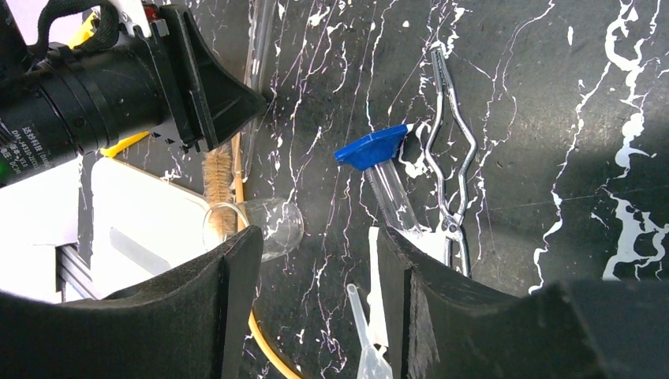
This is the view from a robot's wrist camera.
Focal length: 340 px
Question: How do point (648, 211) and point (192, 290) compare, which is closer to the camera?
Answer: point (192, 290)

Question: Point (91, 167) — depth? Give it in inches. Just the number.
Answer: 21.5

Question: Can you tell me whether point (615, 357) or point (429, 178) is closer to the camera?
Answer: point (615, 357)

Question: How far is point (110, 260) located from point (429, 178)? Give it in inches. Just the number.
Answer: 19.3

